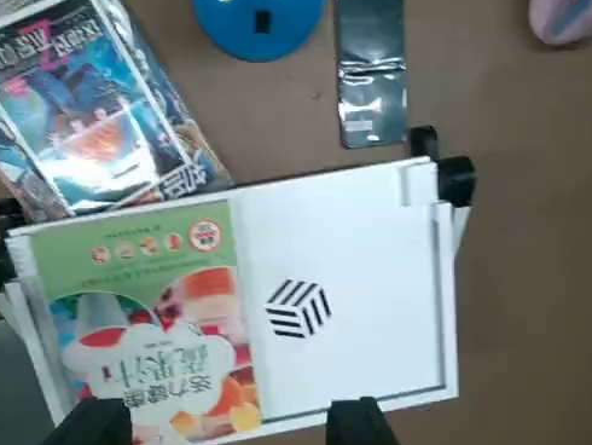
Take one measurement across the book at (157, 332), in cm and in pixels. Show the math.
Actual size: about 17.9 cm
Endpoints: (55, 349), (242, 318)
Size in pixels = sqrt((242 - 55)^2 + (349 - 318)^2) = 190 px
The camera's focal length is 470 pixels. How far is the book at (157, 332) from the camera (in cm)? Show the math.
Distance = focal length * actual size / size in pixels = 470 * 17.9 / 190 = 44.3 cm
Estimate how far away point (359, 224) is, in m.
0.450
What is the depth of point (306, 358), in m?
0.487
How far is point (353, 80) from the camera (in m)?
0.517
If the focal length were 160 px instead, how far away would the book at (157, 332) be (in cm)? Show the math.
Distance = focal length * actual size / size in pixels = 160 * 17.9 / 190 = 15.1 cm
